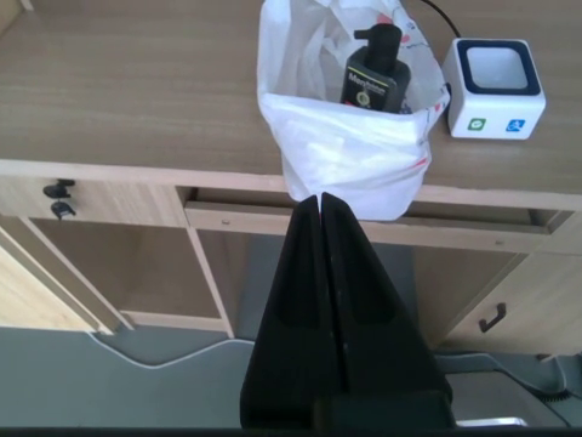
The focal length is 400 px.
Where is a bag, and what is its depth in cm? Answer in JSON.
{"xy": [341, 158], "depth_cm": 35.7}
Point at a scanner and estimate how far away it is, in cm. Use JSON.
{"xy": [495, 89], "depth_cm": 42.7}
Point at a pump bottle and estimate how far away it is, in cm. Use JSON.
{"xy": [374, 73], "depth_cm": 37.7}
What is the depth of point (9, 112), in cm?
49.0
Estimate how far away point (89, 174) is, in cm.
45.6
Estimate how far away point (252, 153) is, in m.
0.451
